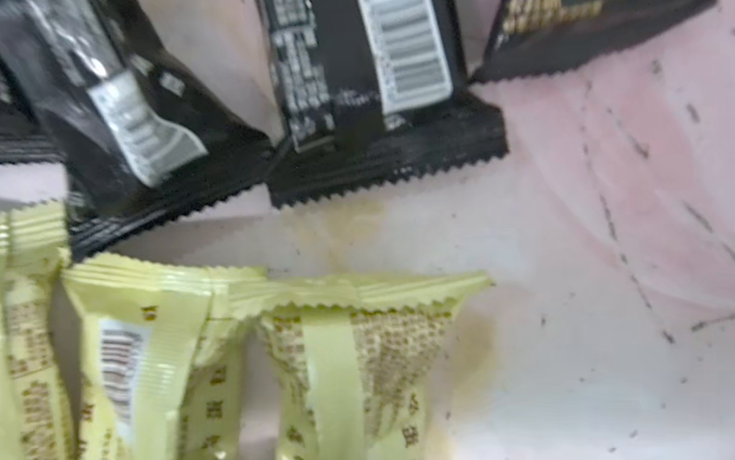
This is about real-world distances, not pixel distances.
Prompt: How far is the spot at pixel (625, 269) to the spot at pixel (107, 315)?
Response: ~12.4 centimetres

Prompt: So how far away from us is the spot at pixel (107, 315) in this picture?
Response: I'd estimate 11.9 centimetres.

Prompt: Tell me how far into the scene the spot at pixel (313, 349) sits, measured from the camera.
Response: Maybe 10.9 centimetres.

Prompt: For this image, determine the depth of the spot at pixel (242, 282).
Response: It's 11.8 centimetres away.

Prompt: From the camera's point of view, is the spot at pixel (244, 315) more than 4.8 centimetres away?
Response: yes

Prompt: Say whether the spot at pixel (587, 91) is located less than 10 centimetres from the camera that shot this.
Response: no

